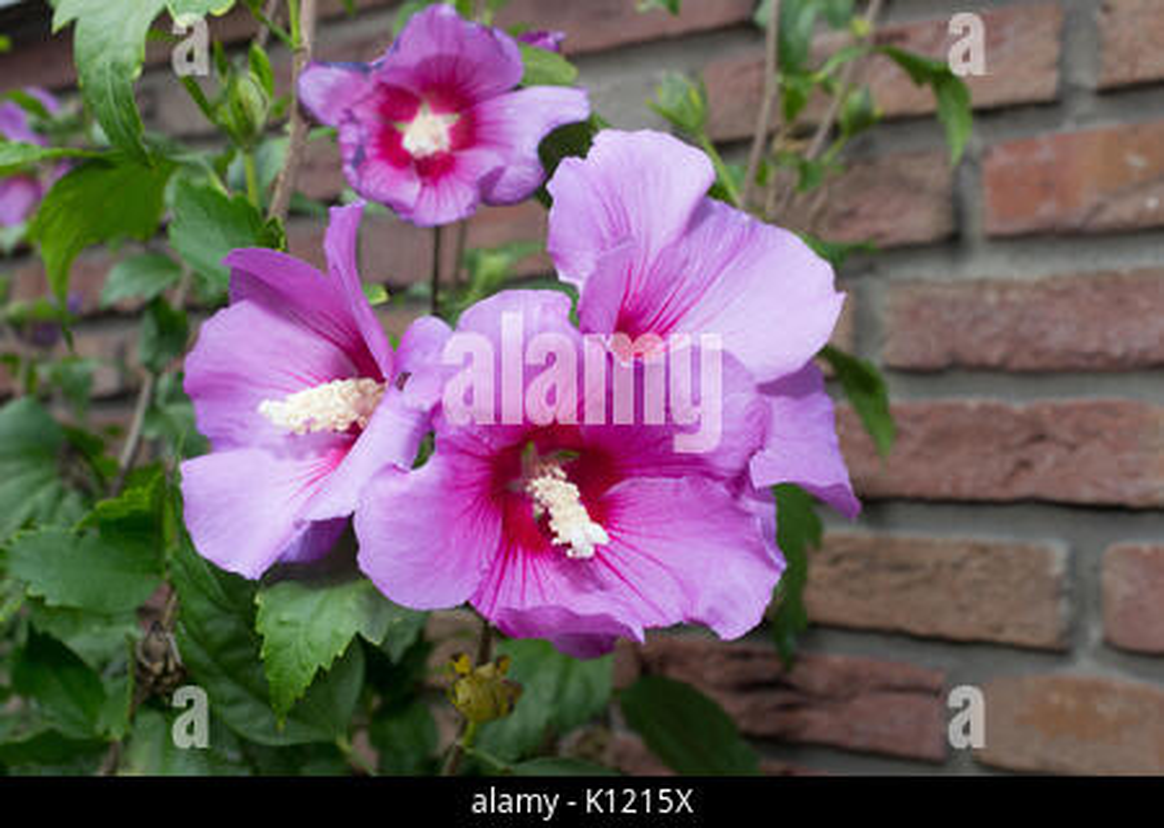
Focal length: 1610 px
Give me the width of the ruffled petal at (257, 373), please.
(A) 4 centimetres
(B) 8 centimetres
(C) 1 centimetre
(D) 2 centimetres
A
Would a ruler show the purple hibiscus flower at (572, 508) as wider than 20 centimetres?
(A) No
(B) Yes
A
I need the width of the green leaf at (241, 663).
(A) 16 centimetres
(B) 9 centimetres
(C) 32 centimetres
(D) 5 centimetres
D
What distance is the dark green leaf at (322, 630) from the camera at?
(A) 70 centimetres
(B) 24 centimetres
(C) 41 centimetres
C
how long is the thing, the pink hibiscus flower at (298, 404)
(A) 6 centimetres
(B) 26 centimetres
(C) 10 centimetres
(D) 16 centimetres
C
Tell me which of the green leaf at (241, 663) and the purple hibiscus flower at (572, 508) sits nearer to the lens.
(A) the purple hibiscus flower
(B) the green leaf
A
